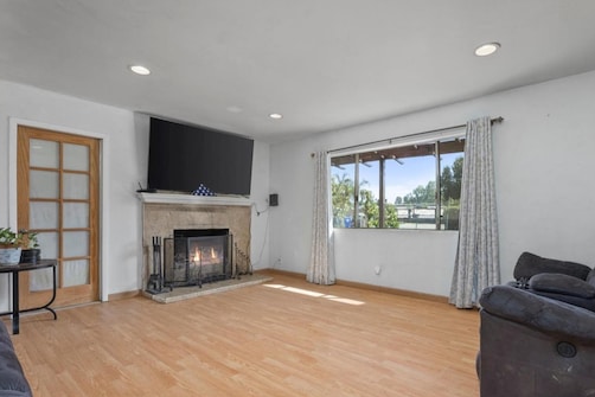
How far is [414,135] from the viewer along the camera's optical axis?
423 cm

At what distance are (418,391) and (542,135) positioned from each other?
2.94 m

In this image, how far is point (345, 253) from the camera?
4.96 meters

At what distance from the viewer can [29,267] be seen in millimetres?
3142

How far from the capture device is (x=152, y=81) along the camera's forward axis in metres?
3.47

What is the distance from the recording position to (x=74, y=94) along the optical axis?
395 cm

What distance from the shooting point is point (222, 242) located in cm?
536

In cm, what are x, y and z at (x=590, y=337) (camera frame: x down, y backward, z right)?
(62, -128, 131)

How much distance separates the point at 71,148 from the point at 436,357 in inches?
181

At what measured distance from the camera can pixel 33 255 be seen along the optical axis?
3.31 metres

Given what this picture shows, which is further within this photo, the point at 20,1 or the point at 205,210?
the point at 205,210

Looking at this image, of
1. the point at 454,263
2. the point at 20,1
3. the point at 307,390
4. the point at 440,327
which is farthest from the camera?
the point at 454,263

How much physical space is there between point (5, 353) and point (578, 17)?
3.91 meters

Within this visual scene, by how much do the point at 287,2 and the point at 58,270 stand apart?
3.89m

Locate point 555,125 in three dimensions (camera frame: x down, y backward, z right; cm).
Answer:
(-75, -312, 267)

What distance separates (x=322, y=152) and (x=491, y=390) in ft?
13.6

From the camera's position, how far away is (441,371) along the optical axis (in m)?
2.09

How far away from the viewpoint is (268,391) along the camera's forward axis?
1927 millimetres

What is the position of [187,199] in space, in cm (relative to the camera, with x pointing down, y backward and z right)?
(3, -493, -163)

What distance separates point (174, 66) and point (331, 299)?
320cm

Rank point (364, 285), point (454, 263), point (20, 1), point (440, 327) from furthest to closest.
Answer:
point (364, 285)
point (454, 263)
point (440, 327)
point (20, 1)

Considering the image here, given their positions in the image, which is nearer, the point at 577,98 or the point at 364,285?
the point at 577,98

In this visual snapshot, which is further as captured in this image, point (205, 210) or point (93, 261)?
point (205, 210)
